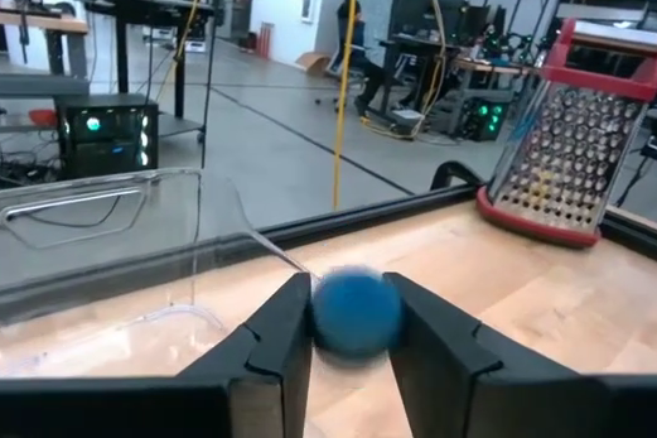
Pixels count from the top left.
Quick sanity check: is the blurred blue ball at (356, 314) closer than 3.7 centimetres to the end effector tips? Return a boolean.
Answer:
true
